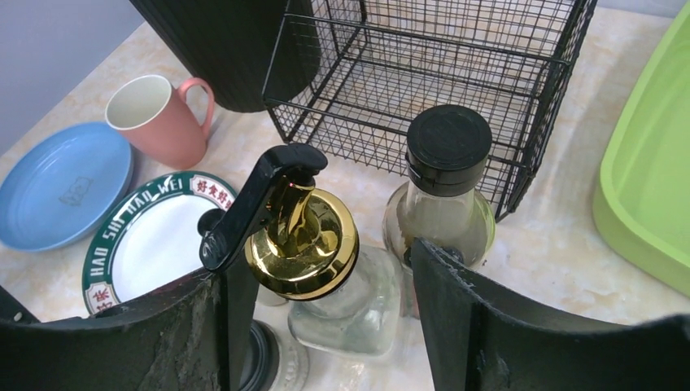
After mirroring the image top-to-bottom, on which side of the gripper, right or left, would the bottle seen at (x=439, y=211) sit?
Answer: right
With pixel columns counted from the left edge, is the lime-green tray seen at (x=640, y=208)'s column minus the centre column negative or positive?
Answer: positive
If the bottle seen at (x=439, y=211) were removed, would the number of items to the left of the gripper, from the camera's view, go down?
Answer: no
